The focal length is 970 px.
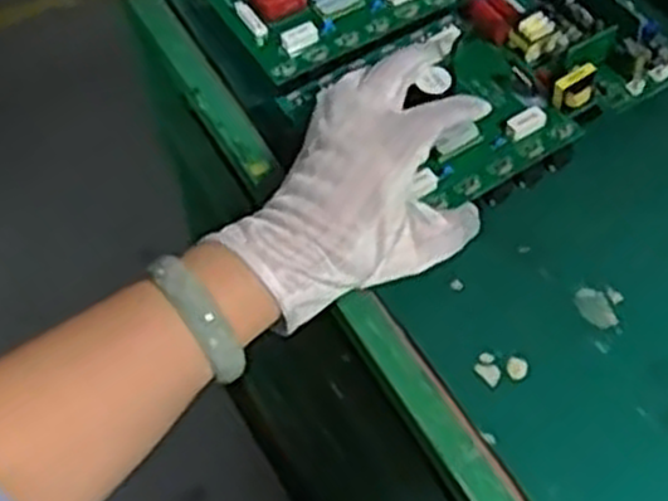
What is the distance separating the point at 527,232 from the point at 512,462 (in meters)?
0.134

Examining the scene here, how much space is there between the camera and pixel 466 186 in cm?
53.2

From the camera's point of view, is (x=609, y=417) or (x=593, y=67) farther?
(x=593, y=67)

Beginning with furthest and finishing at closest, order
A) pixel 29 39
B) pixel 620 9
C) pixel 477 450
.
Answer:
pixel 29 39 > pixel 620 9 > pixel 477 450

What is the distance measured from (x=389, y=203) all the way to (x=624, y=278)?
0.145 m

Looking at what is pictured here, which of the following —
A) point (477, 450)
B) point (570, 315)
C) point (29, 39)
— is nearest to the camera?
point (477, 450)

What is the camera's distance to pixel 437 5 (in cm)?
61.0

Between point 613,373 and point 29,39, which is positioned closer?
point 613,373

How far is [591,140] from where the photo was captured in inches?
22.54

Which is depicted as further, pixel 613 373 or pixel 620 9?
pixel 620 9

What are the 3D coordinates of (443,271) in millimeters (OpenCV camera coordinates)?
(61, 11, 533)

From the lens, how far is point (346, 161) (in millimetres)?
500

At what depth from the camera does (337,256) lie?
48.3 centimetres

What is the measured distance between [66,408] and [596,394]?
0.840ft

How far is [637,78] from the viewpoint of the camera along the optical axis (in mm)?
564

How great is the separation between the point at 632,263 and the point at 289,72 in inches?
9.07

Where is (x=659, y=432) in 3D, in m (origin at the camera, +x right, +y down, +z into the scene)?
(0.161, 0.089, 0.480)

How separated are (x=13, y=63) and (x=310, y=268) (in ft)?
3.954

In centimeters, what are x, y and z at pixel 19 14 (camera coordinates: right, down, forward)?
(-51.1, -38.6, 158.4)

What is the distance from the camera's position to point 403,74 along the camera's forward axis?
52.2 centimetres

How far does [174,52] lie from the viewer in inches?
24.54

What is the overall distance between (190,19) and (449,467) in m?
0.350

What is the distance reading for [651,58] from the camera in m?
0.566
